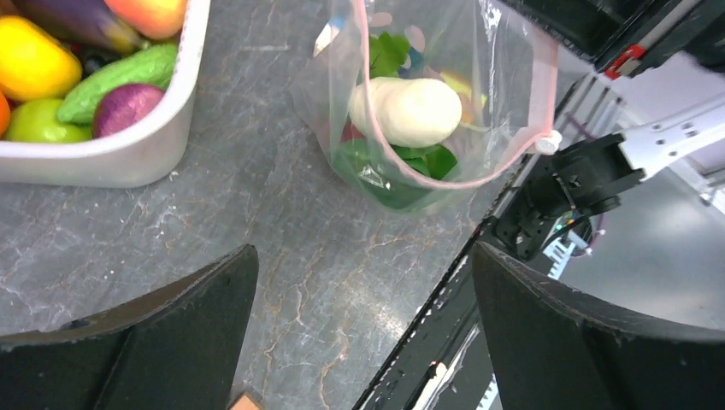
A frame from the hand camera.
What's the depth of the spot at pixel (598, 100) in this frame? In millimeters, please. approximately 660 mm
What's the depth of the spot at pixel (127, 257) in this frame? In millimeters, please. approximately 392 mm
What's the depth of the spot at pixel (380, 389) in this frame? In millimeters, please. approximately 415 mm
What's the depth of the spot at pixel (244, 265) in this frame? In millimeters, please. approximately 132 mm
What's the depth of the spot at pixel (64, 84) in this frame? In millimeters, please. approximately 362 mm
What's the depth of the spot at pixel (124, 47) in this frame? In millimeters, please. approximately 365 mm
